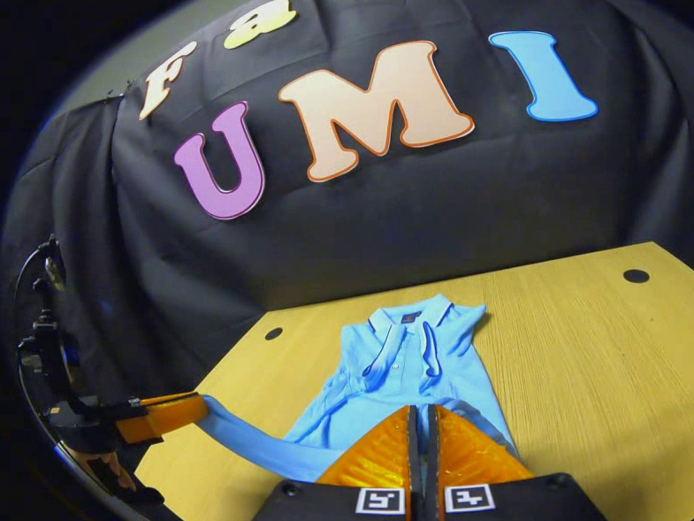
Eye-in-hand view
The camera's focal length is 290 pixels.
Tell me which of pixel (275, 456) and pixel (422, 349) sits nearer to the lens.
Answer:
pixel (275, 456)
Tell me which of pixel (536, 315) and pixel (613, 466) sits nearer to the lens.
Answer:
pixel (613, 466)
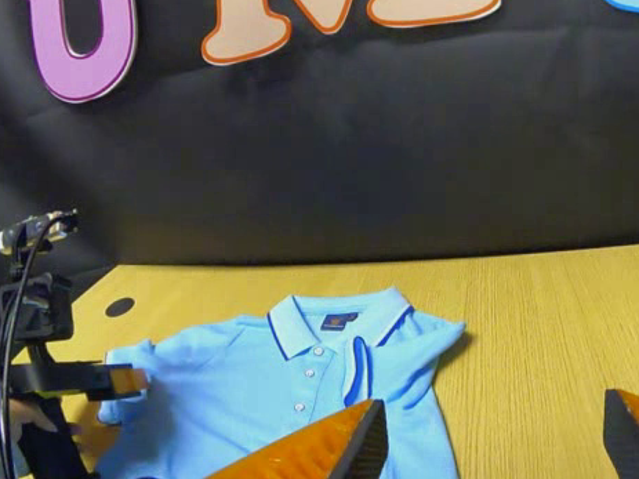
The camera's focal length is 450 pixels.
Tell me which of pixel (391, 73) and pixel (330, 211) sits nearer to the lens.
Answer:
pixel (391, 73)
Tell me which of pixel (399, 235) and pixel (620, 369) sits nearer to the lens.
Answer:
pixel (620, 369)
